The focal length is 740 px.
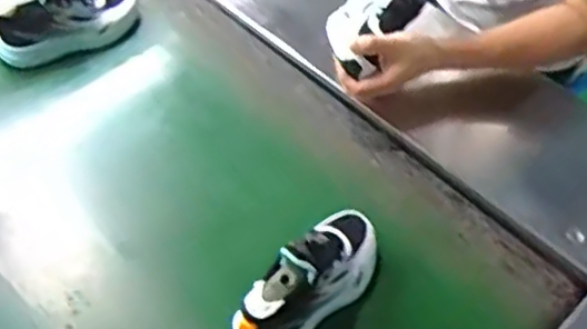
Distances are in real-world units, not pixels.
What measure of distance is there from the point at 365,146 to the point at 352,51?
14.6 cm

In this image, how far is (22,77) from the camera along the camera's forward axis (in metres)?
1.097

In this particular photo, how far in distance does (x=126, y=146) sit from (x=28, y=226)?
18.8 cm

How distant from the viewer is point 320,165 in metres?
1.080

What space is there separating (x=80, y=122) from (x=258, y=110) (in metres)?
0.278

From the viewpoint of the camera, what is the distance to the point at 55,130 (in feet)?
3.660

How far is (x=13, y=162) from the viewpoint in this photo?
1.092m

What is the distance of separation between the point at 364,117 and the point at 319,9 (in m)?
0.205

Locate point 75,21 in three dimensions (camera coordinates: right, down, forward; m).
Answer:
(-0.321, -0.210, 1.074)

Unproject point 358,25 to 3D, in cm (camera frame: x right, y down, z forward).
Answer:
(8.8, -19.0, 102.3)

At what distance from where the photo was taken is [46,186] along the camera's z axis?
1.101 metres

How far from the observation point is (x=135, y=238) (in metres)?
1.106

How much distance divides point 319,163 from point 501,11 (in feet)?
1.260

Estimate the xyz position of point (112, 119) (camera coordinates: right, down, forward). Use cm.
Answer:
(-27.9, -7.0, 113.3)

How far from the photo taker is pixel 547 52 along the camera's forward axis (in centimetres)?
107.2

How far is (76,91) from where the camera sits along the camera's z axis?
1.123 m

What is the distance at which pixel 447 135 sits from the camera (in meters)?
1.213

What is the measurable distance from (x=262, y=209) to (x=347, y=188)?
0.434ft
